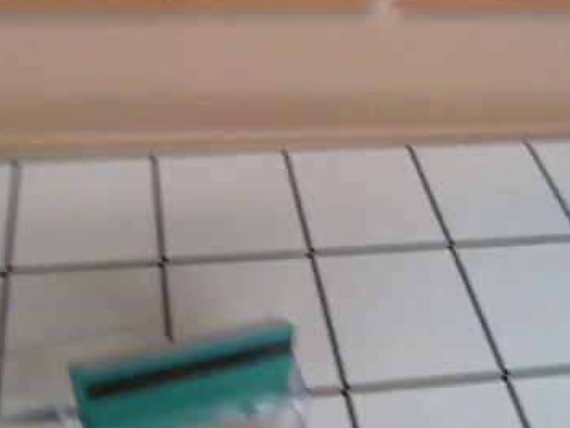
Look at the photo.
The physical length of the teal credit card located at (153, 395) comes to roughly 3.5 inches.
